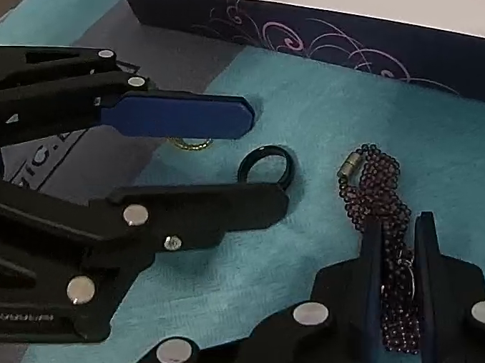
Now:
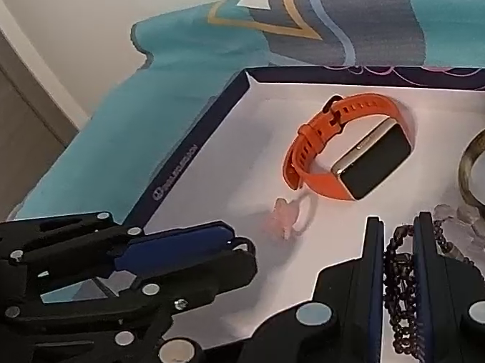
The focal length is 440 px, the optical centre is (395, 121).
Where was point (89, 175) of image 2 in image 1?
out of view
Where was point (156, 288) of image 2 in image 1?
moved
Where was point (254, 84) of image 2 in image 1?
out of view
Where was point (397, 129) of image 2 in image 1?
out of view
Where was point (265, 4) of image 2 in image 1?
out of view
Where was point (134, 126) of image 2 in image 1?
out of view
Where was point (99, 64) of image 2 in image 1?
out of view
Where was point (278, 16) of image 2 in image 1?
out of view
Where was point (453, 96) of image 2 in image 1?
out of view
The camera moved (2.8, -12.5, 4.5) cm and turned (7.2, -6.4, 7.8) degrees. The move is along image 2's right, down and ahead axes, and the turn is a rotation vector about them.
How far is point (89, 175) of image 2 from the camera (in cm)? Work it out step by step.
In image 1: out of view, so can't triangulate
Depth ≈ 35.4 cm
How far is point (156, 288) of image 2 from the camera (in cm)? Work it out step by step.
In image 1: it moved, so can't triangulate
Depth ≈ 14.1 cm
